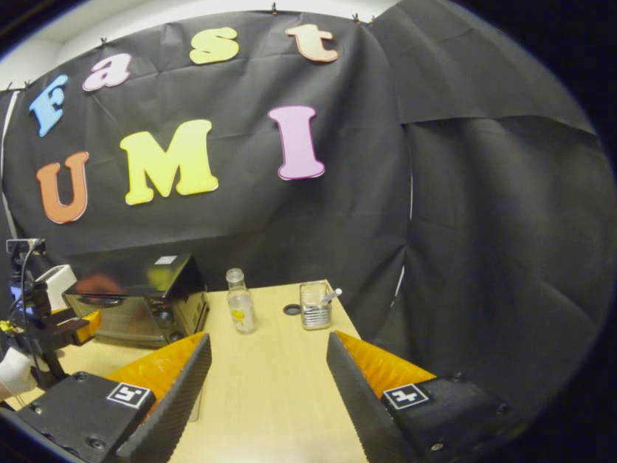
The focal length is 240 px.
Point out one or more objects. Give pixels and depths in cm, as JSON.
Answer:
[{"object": "bare wooden table", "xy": [273, 424], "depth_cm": 26.7}]

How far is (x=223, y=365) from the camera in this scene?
40.6 cm

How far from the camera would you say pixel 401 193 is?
0.850 meters

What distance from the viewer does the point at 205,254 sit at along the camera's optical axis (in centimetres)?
78.2

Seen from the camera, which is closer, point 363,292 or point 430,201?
point 430,201

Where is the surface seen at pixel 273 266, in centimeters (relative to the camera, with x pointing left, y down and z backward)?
(12.5, 14.6, -84.3)

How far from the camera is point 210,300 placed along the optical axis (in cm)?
66.3

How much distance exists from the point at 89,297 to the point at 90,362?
0.220 metres

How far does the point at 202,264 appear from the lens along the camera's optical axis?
788mm

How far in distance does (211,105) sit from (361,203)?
663 millimetres

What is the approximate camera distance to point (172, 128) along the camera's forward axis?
653 millimetres

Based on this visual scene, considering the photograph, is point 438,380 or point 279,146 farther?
point 279,146

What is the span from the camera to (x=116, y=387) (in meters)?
0.048

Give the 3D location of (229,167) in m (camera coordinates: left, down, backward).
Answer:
(0.253, -0.247, -0.733)

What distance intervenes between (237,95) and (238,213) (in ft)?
1.607

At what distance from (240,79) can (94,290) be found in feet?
2.899

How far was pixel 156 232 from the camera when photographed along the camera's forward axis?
71.7 cm

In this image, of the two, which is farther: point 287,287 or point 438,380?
point 287,287
